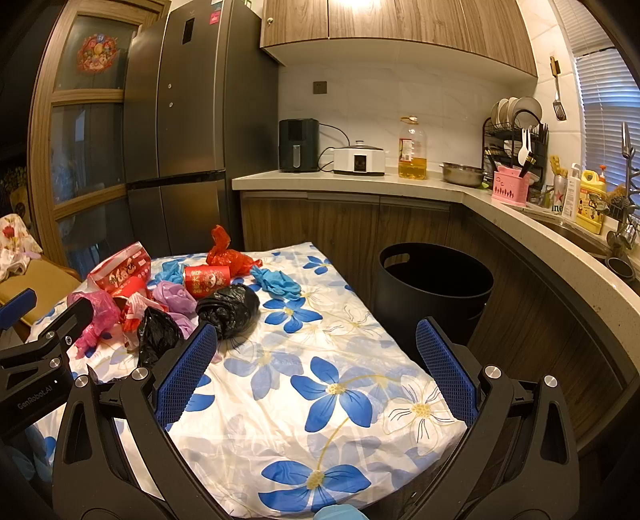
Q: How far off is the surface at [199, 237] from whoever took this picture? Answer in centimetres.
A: 101.8
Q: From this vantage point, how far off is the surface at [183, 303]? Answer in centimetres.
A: 33.1
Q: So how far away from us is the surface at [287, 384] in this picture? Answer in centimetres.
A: 25.9
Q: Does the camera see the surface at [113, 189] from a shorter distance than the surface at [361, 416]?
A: Nope
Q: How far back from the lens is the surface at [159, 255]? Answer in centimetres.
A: 113.4
